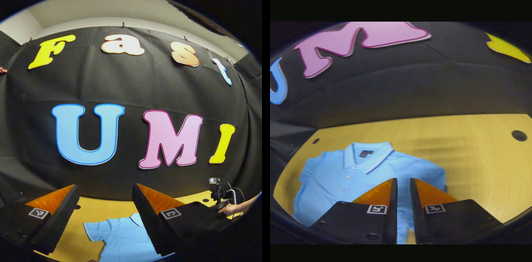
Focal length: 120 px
What depth would a depth sensor at the camera report for the table located at (92, 213)? In centimetres, please.
=> 44.8 centimeters
What depth would a depth sensor at the camera report for the spot at (109, 99)? In centimetres, please.
=> 46.7 centimeters
What depth would a depth sensor at the camera report for the spot at (169, 87)? In centimetres, please.
=> 50.2 centimeters
What depth would a depth sensor at the camera report for the spot at (113, 187)? In centimetres, please.
=> 54.9 centimeters
What depth would a depth sensor at the camera report for the spot at (199, 121)? In centimetres, please.
=> 52.4 centimeters
What depth would a depth sensor at the camera report for the spot at (73, 193)? In centimetres, please.
=> 10.4 centimeters
What distance separates the spot at (141, 84) from the camera? In centimetres, please.
=> 48.4 centimeters
